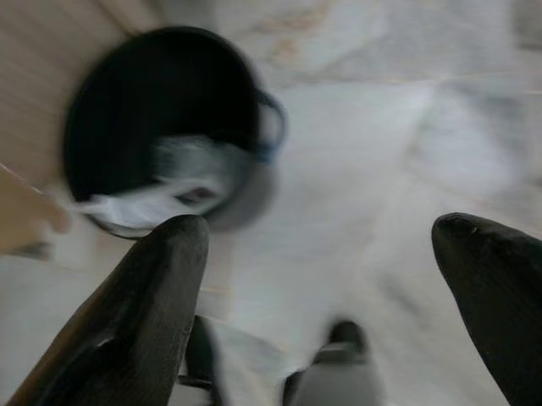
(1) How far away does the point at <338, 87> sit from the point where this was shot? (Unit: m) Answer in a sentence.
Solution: The camera sees the point at <338, 87> at a depth of 0.671 m.
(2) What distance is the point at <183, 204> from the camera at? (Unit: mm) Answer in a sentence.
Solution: In camera coordinates, the point at <183, 204> has a depth of 480 mm.
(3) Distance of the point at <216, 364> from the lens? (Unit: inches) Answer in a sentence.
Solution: The distance between the lens and the point at <216, 364> is 25.2 in.
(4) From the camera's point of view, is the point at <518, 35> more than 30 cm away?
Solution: Yes
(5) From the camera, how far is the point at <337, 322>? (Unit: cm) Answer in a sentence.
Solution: Measured from the camera, the point at <337, 322> is 61.3 cm away.
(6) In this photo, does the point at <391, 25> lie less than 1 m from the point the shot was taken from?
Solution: Yes
